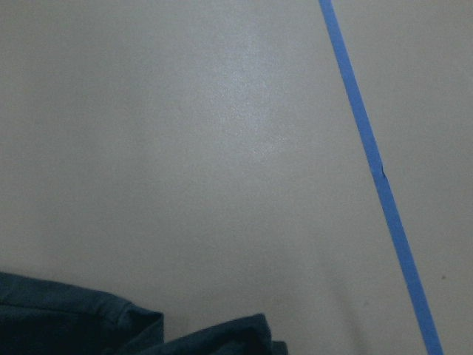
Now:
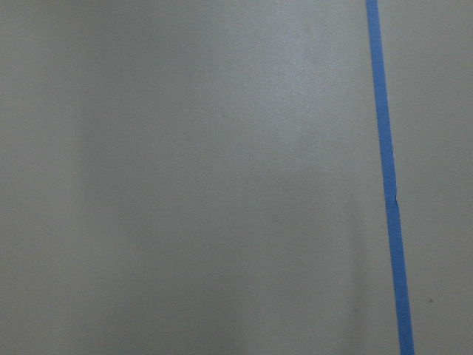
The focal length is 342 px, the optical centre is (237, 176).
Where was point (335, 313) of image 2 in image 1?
[341, 314]
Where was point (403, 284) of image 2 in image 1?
[410, 265]
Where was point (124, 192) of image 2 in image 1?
[63, 212]
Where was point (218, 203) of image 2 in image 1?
[182, 207]
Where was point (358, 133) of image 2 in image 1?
[328, 107]
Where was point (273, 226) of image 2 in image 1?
[252, 224]
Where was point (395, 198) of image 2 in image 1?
[380, 171]
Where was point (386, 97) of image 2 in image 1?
[350, 68]
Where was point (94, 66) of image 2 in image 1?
[10, 70]
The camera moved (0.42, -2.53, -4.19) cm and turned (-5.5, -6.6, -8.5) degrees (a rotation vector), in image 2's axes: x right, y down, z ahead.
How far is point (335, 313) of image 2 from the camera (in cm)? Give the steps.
Same point in image 1: (341, 314)
Lens distortion: small
Without the rotation = (341, 314) rotated by (5.5, 6.6, 8.5) degrees = (361, 298)
Shift in x = 361 - 335 = 26 px
Pixels from centre = 361 - 237 = 124 px
Depth = (focal length * move right - pixels from centre * move ahead) / shift = (342 * 0.42 - 124 * (-4.19)) / 26 = (143.64 - (-519.56)) / 26 = 663.2 / 26 = 25.5 cm
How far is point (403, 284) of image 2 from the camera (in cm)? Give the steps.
Same point in image 1: (410, 265)
Lens distortion: small
Without the rotation = (410, 265) rotated by (5.5, 6.6, 8.5) degrees = (444, 264)
Shift in x = 444 - 403 = 41 px
Pixels from centre = 444 - 237 = 207 px
Depth = (focal length * move right - pixels from centre * move ahead) / shift = (342 * 0.42 - 207 * (-4.19)) / 41 = (143.64 - (-867.33)) / 41 = 1010.97 / 41 = 24.7 cm
